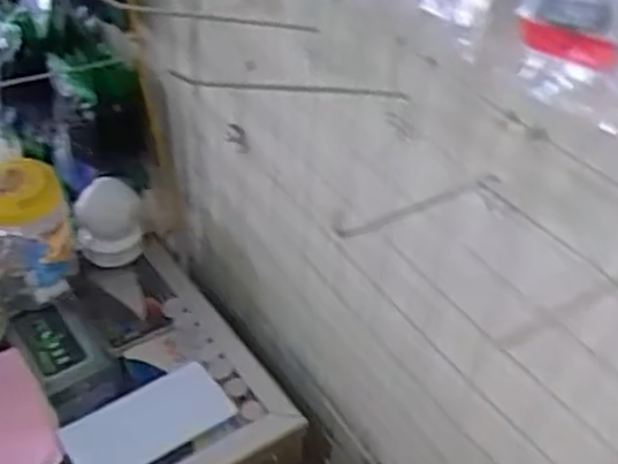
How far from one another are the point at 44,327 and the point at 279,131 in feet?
1.33

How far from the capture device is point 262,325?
977 mm

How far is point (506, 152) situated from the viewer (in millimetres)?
526

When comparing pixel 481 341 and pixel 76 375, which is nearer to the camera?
pixel 481 341

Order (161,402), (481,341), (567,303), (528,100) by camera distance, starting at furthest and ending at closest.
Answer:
(161,402) > (481,341) > (567,303) > (528,100)

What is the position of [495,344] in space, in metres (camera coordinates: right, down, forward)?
(0.133, 0.081, 0.587)

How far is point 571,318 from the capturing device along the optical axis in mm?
539

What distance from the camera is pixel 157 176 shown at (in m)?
1.03

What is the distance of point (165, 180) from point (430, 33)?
0.59 metres

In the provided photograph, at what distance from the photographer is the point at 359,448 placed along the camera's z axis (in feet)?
2.75

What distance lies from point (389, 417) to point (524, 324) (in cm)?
26.2

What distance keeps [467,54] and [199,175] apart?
1.745 feet

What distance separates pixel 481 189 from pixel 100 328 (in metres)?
0.58

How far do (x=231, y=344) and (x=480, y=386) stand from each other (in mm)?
353

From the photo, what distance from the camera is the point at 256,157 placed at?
31.81 inches

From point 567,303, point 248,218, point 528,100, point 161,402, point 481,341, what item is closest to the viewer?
point 528,100

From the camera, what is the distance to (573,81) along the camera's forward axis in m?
0.44

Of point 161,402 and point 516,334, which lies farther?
point 161,402

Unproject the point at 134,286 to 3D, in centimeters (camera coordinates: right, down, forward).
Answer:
(-21.3, 6.6, 98.3)

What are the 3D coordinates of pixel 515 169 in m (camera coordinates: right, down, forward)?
(0.134, -0.040, 0.535)

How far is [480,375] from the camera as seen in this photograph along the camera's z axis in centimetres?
62.9

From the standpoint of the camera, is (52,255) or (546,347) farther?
(52,255)

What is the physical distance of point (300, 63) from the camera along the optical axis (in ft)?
2.14
